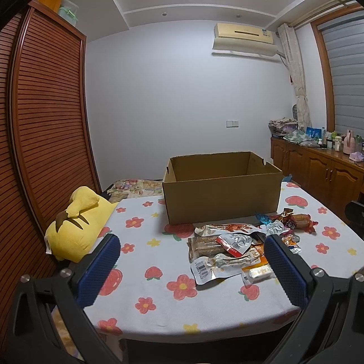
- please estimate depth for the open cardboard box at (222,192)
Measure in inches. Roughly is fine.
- 16 inches
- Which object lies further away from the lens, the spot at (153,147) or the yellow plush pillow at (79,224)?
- the spot at (153,147)
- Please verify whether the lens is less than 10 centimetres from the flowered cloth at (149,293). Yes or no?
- no
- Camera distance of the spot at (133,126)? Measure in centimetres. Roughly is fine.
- 207 centimetres
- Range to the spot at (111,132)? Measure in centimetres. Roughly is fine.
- 209 centimetres
